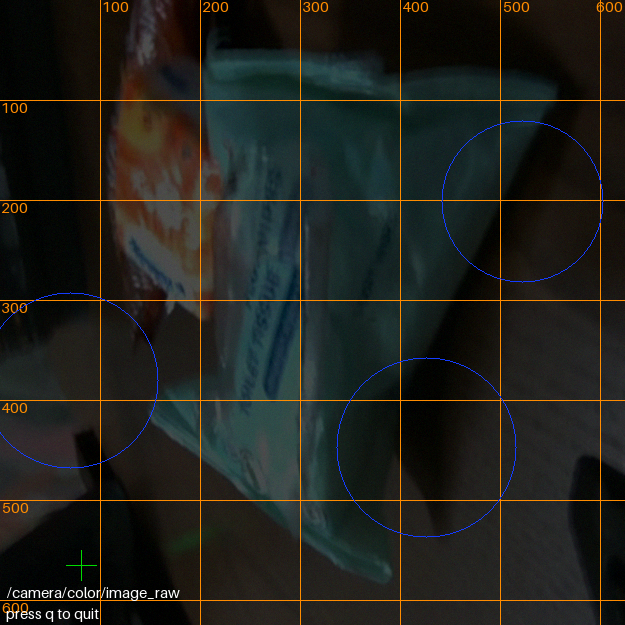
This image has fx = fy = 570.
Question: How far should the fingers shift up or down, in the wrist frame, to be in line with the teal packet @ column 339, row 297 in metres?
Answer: up by 0.028

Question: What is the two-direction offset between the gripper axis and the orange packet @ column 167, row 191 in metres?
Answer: left by 0.051 / up by 0.033

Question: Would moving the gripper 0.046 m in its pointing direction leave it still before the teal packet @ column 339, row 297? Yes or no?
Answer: No

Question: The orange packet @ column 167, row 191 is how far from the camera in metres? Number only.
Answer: 0.170

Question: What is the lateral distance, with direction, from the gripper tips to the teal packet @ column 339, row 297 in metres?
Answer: right by 0.001

